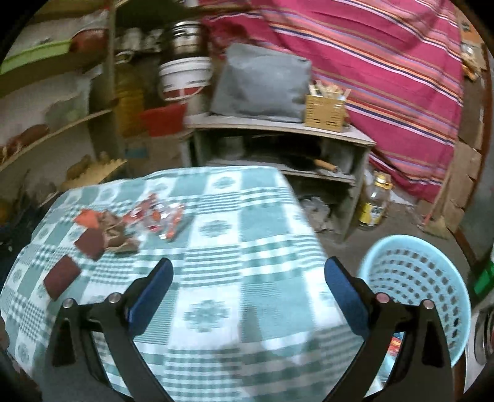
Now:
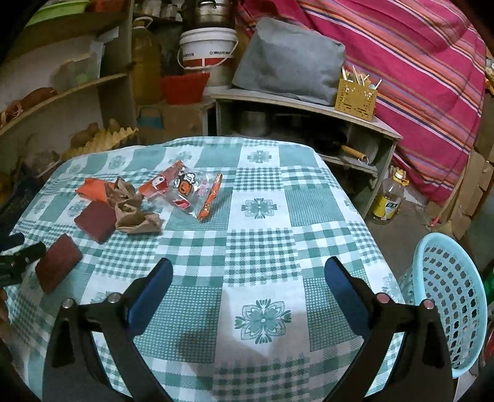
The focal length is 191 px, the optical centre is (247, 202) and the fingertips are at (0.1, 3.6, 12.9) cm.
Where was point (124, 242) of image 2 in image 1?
[112, 259]
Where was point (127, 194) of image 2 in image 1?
[112, 223]
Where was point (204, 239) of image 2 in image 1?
[169, 255]
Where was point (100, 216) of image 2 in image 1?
[94, 240]
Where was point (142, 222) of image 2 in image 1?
[123, 243]
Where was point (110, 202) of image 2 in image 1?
[100, 229]
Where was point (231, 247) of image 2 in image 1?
[188, 260]
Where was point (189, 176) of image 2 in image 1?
[158, 206]
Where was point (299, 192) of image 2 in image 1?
[253, 212]
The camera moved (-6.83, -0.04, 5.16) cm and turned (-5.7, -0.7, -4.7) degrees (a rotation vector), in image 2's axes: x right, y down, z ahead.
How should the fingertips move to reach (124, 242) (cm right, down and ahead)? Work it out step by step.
In image 1: (112, 259)
Lens distortion: too large to triangulate
Depth: about 20.1 cm
Right of the camera: about -15.7 cm
Down from the camera: about 5.0 cm
Offset = (right, down, depth) - fingertips = (-15.7, 5.0, 20.1) - (0.1, 3.6, 12.9) = (-15.8, 1.4, 7.2) cm
Would the fingertips close on that exact spot? no
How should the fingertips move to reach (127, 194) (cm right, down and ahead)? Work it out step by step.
In image 1: (112, 223)
Lens distortion: too large to triangulate
Depth: about 22.5 cm
Right of the camera: about -16.7 cm
Down from the camera: about -1.1 cm
Offset = (right, down, depth) - fingertips = (-16.7, -1.1, 22.5) - (0.1, 3.6, 12.9) = (-16.8, -4.7, 9.6) cm
Would the fingertips close on that exact spot? no
